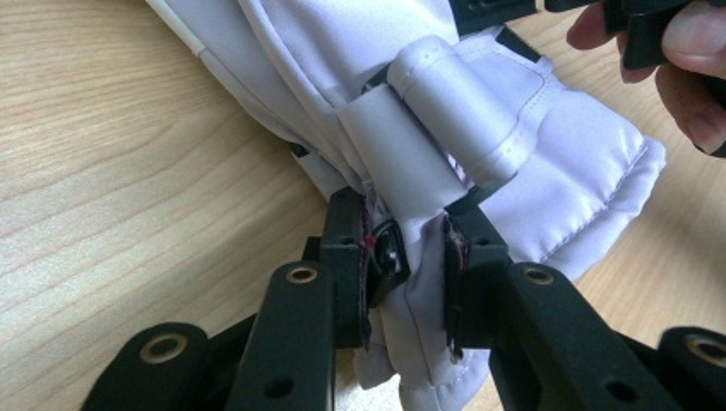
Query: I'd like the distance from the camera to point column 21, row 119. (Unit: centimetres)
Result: 10.6 cm
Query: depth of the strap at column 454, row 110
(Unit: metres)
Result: 0.072 m
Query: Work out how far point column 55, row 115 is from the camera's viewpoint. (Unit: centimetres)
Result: 10.9 cm
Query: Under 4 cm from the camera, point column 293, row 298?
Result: no
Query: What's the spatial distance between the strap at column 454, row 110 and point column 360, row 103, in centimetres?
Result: 2.0 cm
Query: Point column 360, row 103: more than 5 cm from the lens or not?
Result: yes
